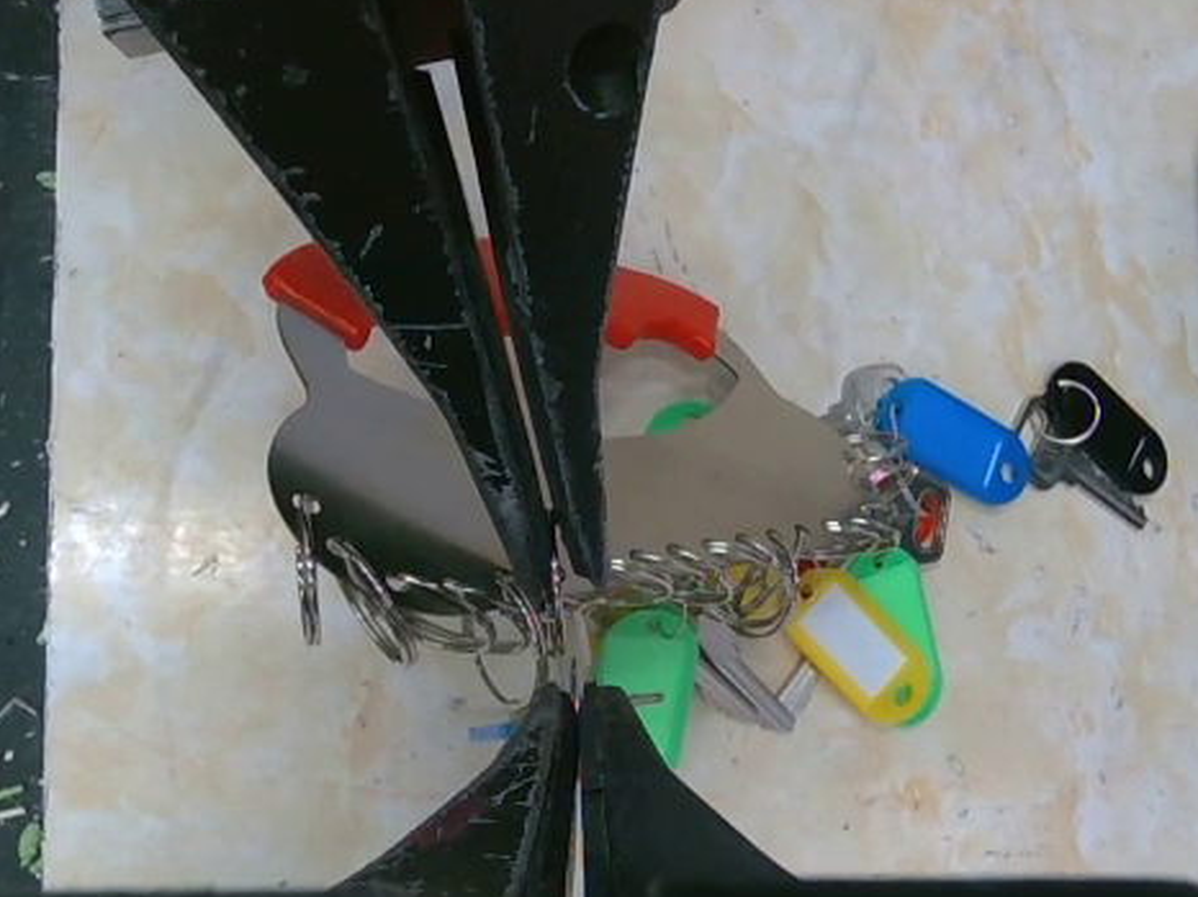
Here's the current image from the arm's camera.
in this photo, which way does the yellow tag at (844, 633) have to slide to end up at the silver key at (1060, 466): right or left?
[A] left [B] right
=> B
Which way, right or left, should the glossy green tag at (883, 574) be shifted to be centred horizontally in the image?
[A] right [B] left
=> B
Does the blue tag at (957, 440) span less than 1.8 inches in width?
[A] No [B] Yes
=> B
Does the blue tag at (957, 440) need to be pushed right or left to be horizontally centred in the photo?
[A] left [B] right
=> A
